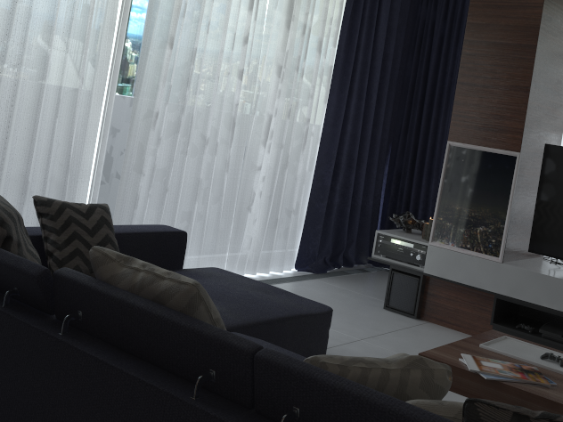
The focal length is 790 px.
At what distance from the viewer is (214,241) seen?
5.40 m

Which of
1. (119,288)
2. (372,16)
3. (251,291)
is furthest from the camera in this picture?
(372,16)

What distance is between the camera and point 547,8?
496 cm

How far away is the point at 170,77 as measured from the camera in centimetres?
475

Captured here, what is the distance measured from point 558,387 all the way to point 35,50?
9.58 feet

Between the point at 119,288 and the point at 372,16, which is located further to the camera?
the point at 372,16

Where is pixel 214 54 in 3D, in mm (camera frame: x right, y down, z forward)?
(-436, -1008, 5014)

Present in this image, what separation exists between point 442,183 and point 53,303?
3.30 meters

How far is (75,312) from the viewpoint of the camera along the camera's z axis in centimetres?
249

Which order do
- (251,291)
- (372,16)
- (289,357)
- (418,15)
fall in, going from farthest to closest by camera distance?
(418,15)
(372,16)
(251,291)
(289,357)

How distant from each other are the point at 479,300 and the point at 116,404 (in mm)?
3411

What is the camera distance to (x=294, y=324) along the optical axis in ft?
12.3

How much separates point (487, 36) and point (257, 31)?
154 cm

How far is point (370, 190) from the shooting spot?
22.7 feet

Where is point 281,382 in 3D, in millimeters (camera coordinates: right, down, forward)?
(-2, 414, 2011)

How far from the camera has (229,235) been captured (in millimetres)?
5548

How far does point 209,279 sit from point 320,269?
252 cm

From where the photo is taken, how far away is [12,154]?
409 centimetres

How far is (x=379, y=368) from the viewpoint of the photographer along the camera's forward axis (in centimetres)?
207

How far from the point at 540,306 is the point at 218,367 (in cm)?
327

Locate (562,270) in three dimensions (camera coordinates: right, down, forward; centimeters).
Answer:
(181, 37, 521)

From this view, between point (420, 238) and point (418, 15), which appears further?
point (418, 15)
